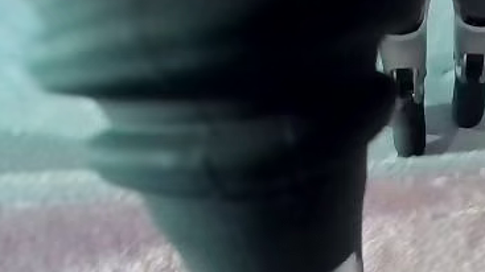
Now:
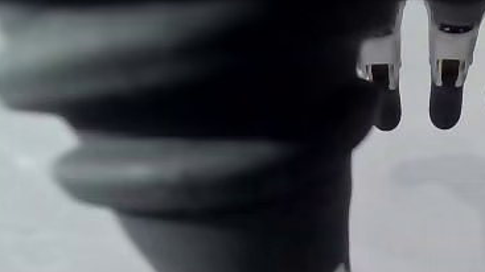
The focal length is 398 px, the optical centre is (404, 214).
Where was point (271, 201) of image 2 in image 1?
on the gripper
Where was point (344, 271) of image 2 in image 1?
on the gripper
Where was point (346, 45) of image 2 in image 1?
on the gripper
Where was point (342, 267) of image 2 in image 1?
on the gripper
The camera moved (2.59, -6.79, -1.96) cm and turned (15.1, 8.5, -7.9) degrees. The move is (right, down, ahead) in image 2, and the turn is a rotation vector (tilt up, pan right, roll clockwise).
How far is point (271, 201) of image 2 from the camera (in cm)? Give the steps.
Match in image 1: it moves with the camera, so can't triangulate
Depth by eye ≈ 5.1 cm
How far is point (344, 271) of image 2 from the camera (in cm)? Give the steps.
Match in image 1: it moves with the camera, so can't triangulate
Depth by eye ≈ 6.8 cm
